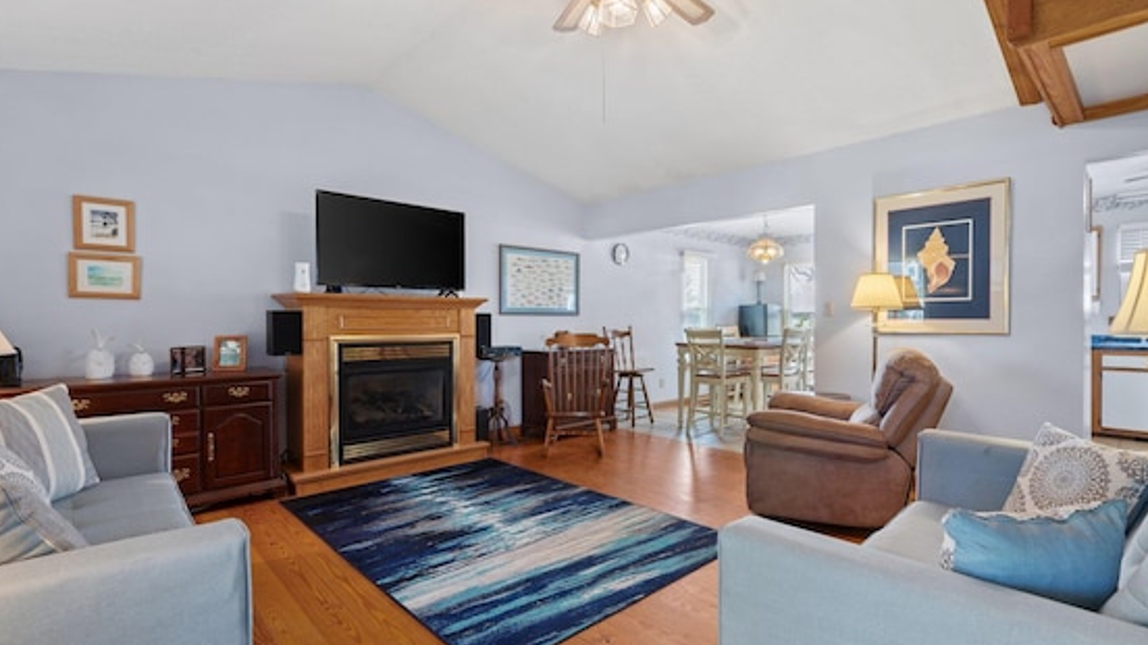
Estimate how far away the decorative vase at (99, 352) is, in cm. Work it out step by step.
Edge pixels: (99, 331), (99, 380)
True size ~ 27.4 cm
Apparent size = 380 - 331 = 49 px
Focal length ~ 570 px
Distance from the camera = focal length * true size / apparent size = 570 * 27.4 / 49 = 318.7 cm
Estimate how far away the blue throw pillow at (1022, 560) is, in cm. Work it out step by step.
Edge pixels: (940, 554), (1123, 554)
True size ~ 29.5 cm
Apparent size = 1123 - 940 = 183 px
Distance from the camera = focal length * true size / apparent size = 570 * 29.5 / 183 = 91.9 cm
